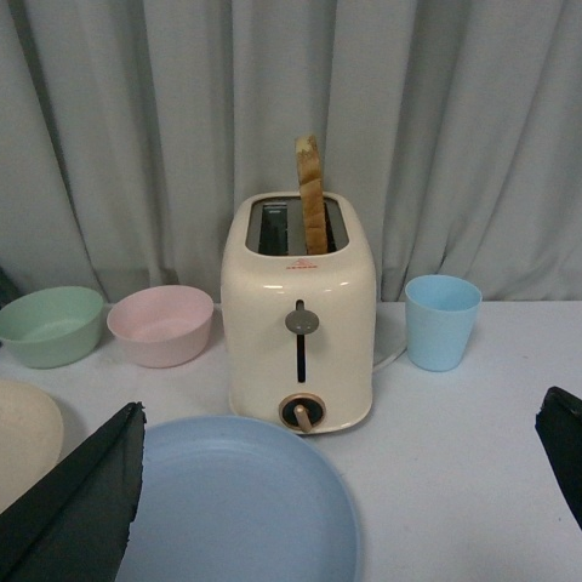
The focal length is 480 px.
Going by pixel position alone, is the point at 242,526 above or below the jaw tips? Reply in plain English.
The point at 242,526 appears below the jaw tips in the picture.

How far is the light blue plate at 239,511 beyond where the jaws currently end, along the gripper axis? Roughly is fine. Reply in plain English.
Only counting the approach direction, the light blue plate at 239,511 is forward of the fingertip plane by 0.16 m.

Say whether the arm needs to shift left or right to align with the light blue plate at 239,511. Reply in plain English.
Relative to the gripper, the light blue plate at 239,511 is on the left.

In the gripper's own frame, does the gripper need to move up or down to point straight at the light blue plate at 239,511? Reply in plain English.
In the gripper's frame, the vertical direction toward the light blue plate at 239,511 is down.

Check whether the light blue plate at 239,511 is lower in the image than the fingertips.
Yes.

